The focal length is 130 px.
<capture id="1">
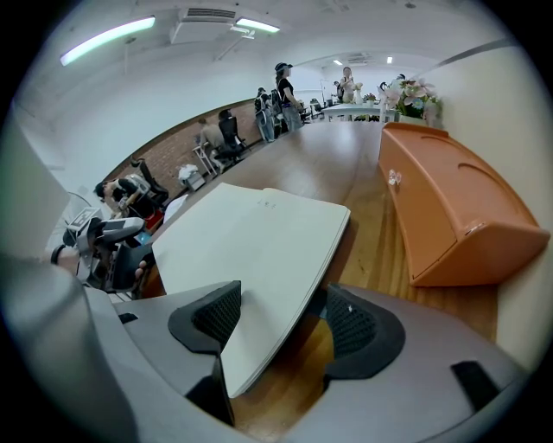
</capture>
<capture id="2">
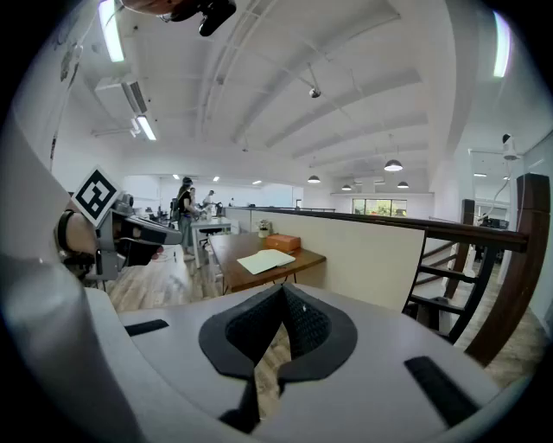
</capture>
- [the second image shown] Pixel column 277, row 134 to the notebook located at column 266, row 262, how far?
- 462.0 cm
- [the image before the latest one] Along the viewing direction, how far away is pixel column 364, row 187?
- 17.7 cm
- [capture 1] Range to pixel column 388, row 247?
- 10.8 cm
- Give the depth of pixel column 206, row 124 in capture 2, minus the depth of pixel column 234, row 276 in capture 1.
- 287.0 cm
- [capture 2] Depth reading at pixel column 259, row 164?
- 500.8 cm
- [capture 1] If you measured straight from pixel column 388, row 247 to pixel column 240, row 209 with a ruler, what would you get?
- 19.3 cm
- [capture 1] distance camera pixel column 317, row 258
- 11.1 cm
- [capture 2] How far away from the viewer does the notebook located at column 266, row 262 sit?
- 70.2 cm
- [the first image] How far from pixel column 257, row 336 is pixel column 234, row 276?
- 6.0 cm
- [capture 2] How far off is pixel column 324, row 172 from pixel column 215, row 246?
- 624.4 cm
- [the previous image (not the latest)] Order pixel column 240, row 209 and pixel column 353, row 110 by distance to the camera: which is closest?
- pixel column 240, row 209
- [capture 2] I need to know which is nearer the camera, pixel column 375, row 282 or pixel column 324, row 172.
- pixel column 375, row 282
